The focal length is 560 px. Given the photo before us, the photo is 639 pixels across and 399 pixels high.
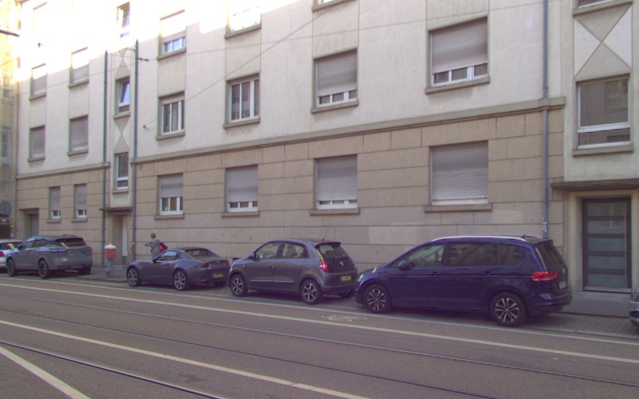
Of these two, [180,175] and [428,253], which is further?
[180,175]

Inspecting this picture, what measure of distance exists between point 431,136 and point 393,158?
51.1 inches

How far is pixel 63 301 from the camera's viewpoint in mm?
13253

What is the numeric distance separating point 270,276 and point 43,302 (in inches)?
211

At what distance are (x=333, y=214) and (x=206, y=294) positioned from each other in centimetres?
461

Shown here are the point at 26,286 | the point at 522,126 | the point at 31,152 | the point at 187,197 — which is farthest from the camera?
the point at 31,152

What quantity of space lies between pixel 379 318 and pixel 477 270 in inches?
83.8

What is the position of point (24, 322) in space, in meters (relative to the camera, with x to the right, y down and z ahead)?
(-5.16, 2.09, 9.66)

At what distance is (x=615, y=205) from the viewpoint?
13349 millimetres

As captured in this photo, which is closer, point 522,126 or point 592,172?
point 592,172

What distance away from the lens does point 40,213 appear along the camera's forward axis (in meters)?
29.3

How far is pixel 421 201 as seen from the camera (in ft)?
52.0

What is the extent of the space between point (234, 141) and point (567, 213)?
1172 cm

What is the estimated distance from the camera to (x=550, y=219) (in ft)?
44.9

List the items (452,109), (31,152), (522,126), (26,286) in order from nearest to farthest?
(522,126) → (452,109) → (26,286) → (31,152)

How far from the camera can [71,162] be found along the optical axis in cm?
2753

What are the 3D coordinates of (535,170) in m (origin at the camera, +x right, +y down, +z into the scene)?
(5.33, -0.69, 14.01)

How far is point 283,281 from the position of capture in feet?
45.2

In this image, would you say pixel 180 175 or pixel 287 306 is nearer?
pixel 287 306

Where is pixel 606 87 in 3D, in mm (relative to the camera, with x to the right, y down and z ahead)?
(7854, -2964, 15644)

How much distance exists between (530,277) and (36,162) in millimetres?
27345

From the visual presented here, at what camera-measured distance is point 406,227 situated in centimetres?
1605

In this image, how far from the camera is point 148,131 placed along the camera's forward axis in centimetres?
2387
